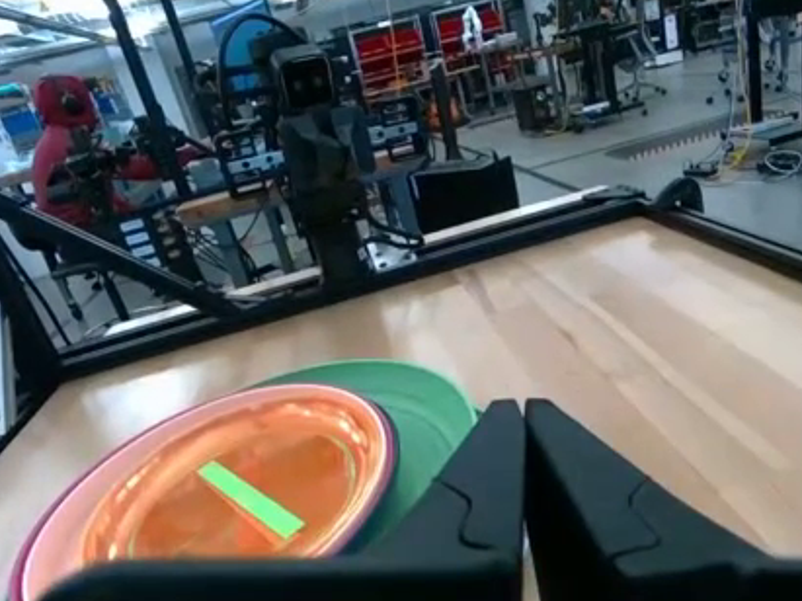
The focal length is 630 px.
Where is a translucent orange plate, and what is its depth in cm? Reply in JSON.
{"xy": [254, 479], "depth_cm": 35.0}
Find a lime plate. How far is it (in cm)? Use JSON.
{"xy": [432, 412], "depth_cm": 38.0}
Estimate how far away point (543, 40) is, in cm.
506.7
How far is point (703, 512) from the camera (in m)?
0.307
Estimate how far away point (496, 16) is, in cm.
488.9
